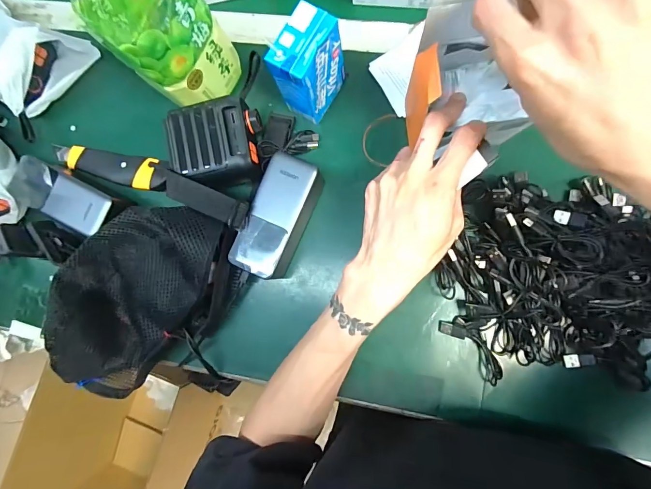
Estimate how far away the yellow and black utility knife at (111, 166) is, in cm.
45.0
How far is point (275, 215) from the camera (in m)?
0.375
